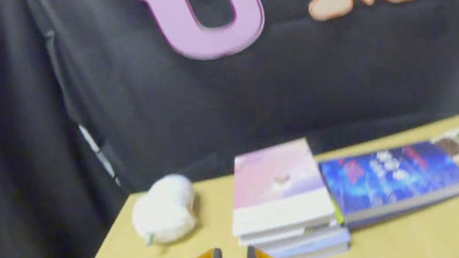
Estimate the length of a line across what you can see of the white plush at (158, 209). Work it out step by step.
Physical span ~ 12.2 cm
Endpoints: (132, 211), (193, 207)
Apparent span = sqrt((193 - 132)**2 + (211 - 207)**2) = 61 px
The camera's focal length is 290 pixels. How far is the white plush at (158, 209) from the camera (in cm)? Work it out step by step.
Depth = focal length * physical span / apparent span = 290 * 12.2 / 61 = 58.0 cm
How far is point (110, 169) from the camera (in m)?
0.882
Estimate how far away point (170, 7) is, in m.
0.665
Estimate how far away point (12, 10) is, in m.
0.567
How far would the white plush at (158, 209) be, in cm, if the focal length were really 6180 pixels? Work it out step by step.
Depth = focal length * physical span / apparent span = 6180 * 12.2 / 61 = 1236.0 cm
